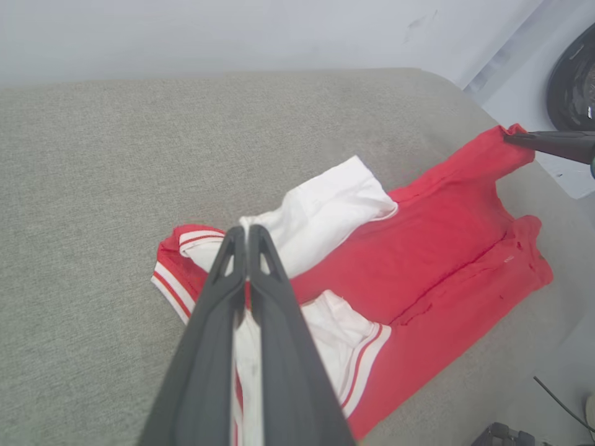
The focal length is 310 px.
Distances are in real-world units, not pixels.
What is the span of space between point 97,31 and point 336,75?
39.7 cm

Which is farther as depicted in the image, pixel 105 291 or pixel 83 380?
pixel 105 291

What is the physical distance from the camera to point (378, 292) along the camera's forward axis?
1.004 ft

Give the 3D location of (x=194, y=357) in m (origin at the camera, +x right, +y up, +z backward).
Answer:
(-0.020, -0.027, -0.059)

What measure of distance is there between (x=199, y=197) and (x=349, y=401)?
0.704 ft

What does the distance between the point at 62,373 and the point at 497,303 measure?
0.41 meters

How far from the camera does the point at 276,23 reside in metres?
0.58

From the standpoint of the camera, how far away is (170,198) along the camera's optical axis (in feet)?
0.91

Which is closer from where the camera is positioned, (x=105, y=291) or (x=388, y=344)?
(x=105, y=291)

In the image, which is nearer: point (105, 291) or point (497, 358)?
point (105, 291)

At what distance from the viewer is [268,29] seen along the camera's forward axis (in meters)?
0.58

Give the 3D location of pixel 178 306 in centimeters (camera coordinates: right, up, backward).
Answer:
(-9.2, -6.4, -22.7)

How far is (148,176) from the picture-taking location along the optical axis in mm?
282

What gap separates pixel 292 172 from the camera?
34.8 centimetres

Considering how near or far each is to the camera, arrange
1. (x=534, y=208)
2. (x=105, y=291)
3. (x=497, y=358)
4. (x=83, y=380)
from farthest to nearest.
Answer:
(x=534, y=208)
(x=497, y=358)
(x=105, y=291)
(x=83, y=380)

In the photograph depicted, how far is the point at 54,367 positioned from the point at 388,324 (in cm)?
26.6

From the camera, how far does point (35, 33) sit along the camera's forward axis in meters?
0.39

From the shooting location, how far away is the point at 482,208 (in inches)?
16.70

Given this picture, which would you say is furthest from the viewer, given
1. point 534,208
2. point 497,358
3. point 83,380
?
point 534,208

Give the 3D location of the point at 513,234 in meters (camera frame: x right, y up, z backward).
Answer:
(0.271, -0.014, -0.409)

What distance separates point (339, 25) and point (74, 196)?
2.145 feet

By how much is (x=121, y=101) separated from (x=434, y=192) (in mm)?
395

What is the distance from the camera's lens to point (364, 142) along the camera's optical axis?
423mm
